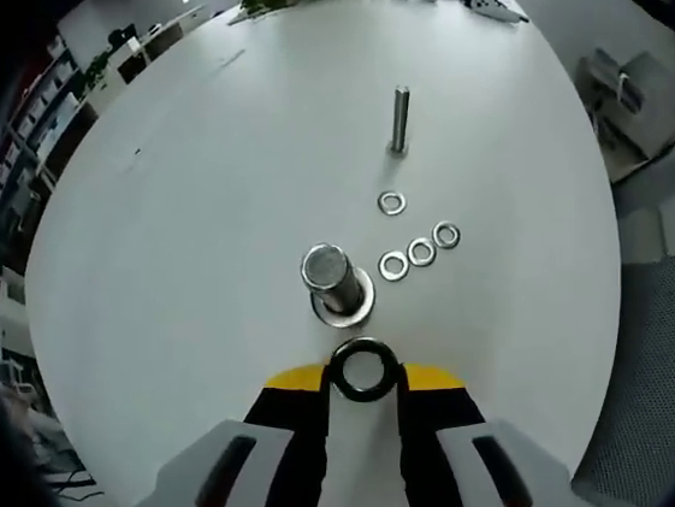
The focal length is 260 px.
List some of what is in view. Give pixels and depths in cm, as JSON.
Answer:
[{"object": "white table", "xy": [175, 260], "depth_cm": 18.2}]

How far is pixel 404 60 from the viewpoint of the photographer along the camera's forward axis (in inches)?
9.54

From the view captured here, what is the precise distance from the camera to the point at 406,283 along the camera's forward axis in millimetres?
151

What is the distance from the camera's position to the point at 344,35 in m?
0.292

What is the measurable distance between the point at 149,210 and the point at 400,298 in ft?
0.830

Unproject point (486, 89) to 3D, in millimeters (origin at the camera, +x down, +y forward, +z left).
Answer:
(-190, 210, -167)

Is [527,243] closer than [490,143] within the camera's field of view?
Yes

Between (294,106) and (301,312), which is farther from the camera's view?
(294,106)

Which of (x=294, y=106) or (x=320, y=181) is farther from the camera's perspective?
(x=294, y=106)

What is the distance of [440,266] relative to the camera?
0.495ft

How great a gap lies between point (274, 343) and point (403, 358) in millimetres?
79

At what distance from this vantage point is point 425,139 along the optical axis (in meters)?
0.189

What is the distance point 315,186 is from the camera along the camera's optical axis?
185mm

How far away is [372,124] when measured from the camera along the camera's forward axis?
202mm

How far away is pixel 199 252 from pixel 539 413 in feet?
0.907

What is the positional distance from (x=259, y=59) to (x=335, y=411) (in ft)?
1.434

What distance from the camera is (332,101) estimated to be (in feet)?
0.725

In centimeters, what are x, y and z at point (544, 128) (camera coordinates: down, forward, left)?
(-13.8, 18.3, -22.1)
